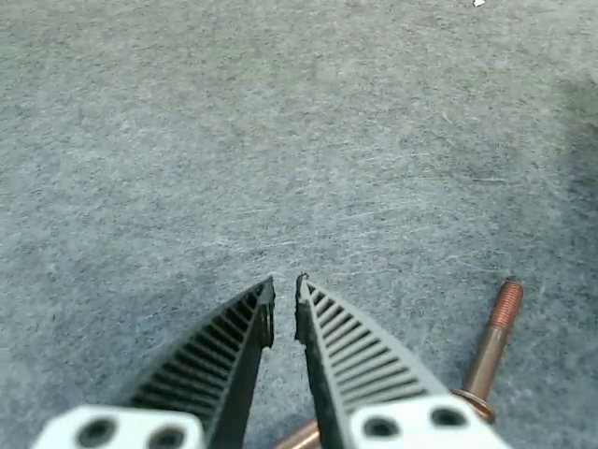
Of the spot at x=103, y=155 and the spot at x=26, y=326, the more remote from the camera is the spot at x=103, y=155.
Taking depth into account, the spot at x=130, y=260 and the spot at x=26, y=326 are 5.7cm apart.
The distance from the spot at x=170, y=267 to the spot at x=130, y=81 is 16.9cm.
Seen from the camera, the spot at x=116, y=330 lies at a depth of 20.4cm.
